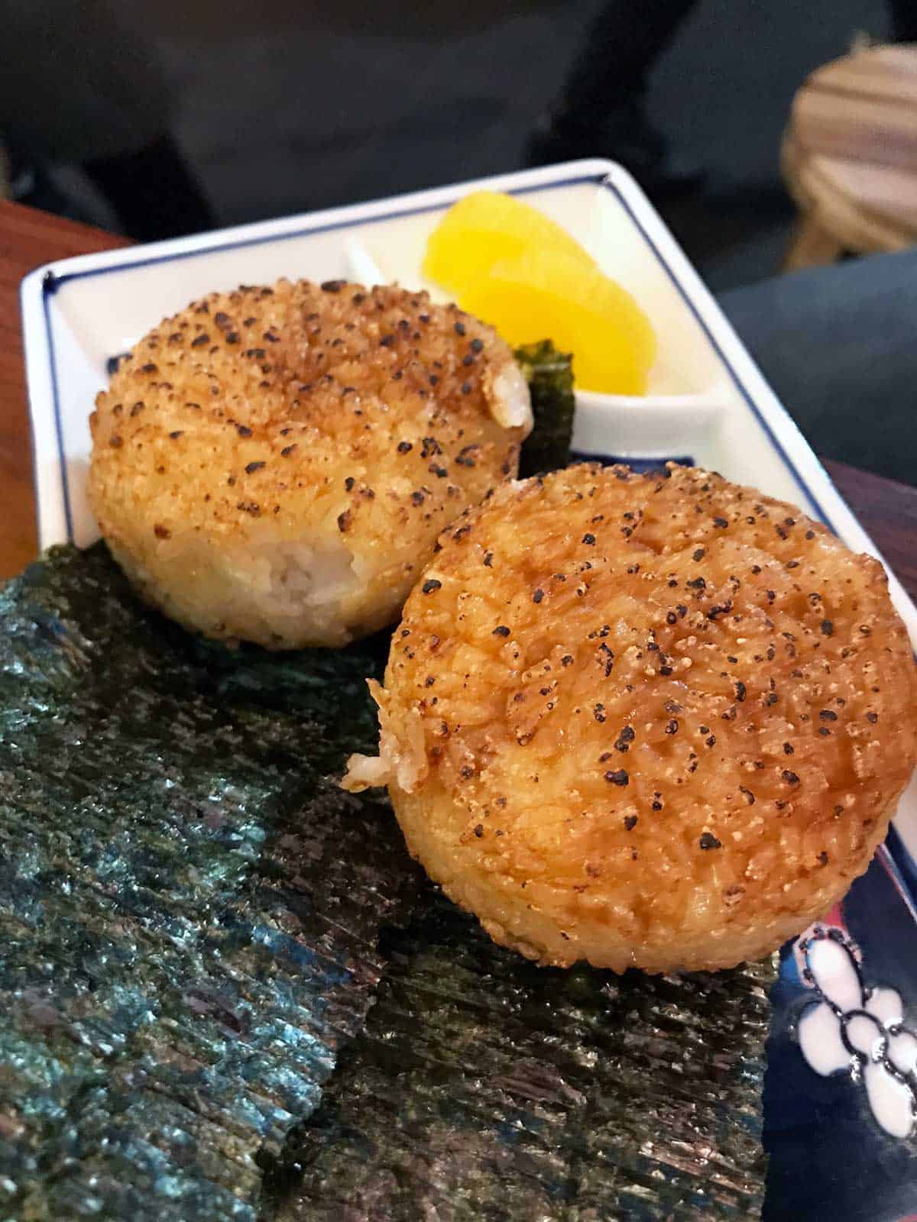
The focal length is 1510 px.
Measured across, the grilled rice ball at (299, 456) comes to 2.7 in.
